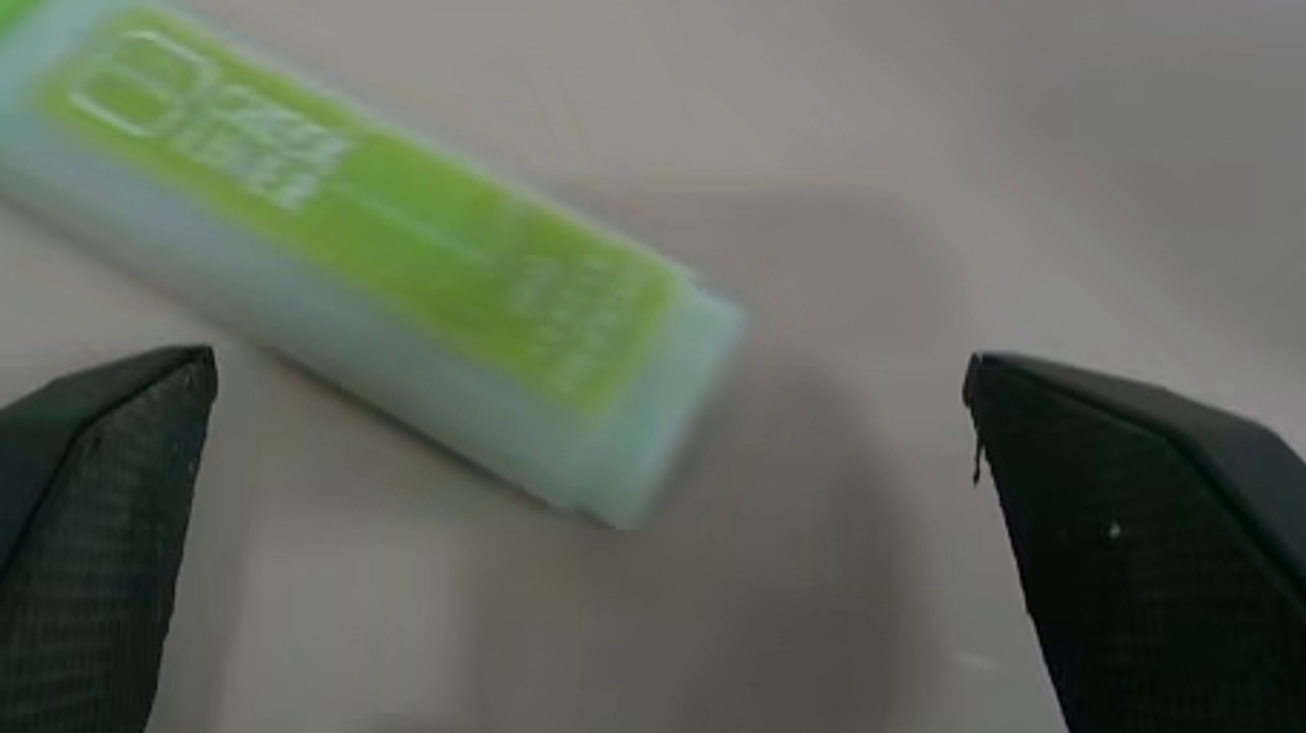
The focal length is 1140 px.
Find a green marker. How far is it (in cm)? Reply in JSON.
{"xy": [439, 287], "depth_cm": 10.3}
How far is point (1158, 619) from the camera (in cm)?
7.3
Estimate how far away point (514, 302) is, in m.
0.102
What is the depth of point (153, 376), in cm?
8.7
